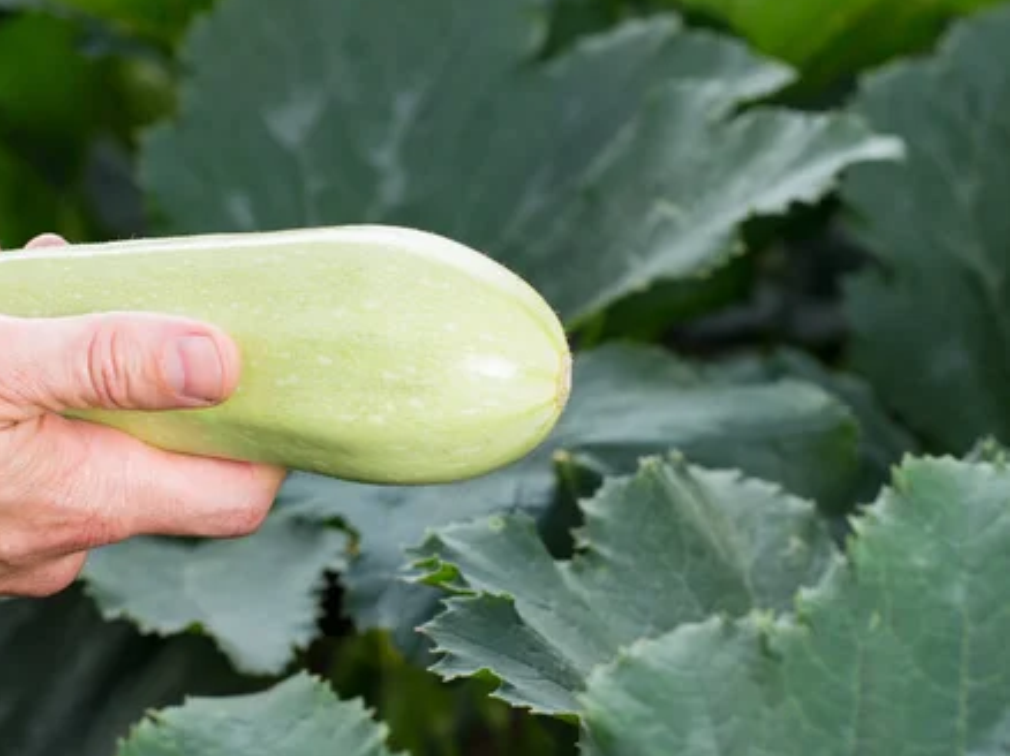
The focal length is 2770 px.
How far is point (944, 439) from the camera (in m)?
0.883
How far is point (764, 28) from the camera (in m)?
1.007
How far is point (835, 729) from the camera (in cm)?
57.2
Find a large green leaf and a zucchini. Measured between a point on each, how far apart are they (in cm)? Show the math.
Large green leaf: pixel (483, 123), depth ≈ 90.5 cm
Zucchini: pixel (294, 323), depth ≈ 63.2 cm
Offset across the image ≈ 8.4 cm
Depth offset = 90.5 - 63.2 = 27.3 cm
Total distance = √(offset across the image² + depth offset²) = √(8.4² + 27.3²) = 28.6 cm
